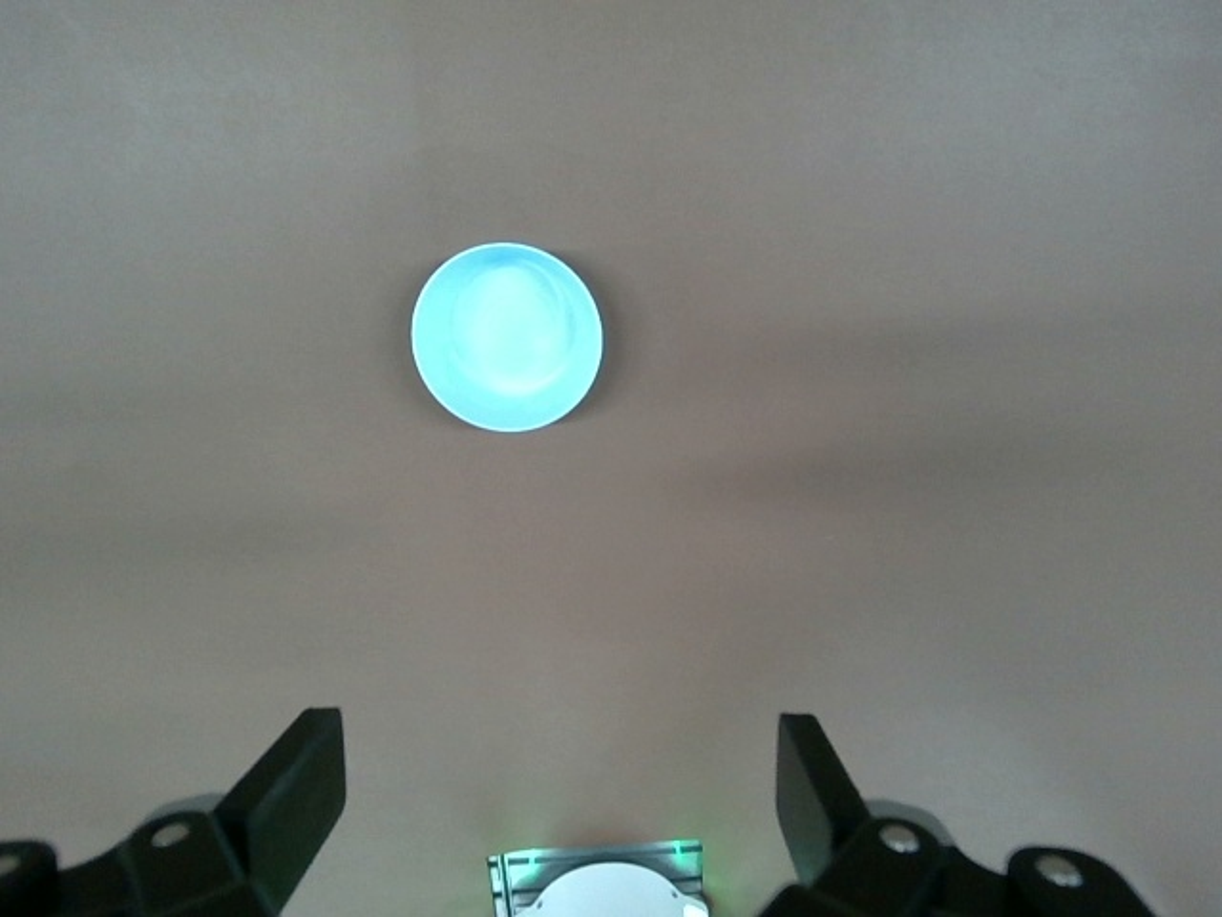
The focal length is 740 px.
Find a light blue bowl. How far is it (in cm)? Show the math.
Position in the image: (506, 329)
Endpoints: (411, 337), (602, 337)
Size in the image = 602 - 411 = 191 px
Physical size ≈ 12.1 cm
Distance = focal length · physical size / size in the image = 740 · 12.1 / 191 = 46.9 cm
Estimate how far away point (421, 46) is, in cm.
44.4
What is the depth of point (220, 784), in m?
0.626
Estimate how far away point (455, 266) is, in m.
0.457
